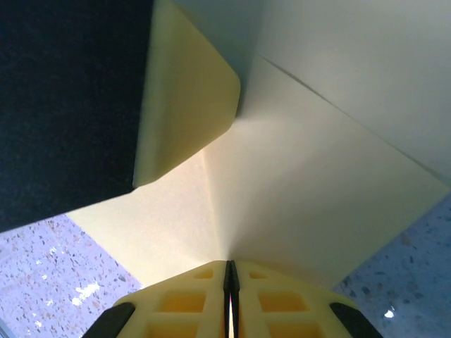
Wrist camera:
vertical gripper jog to the paper at (317, 190) in wrist frame	up: 3 cm
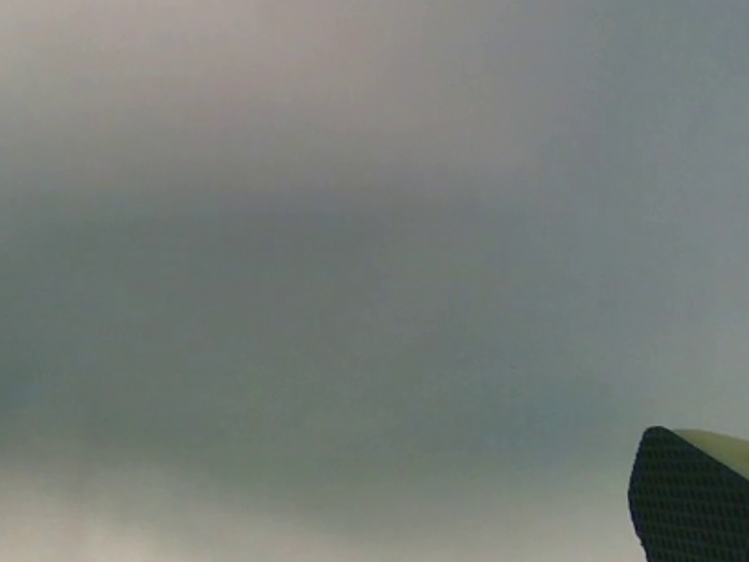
vertical gripper jog to the sheet at (294, 120) in wrist frame	up: 4 cm
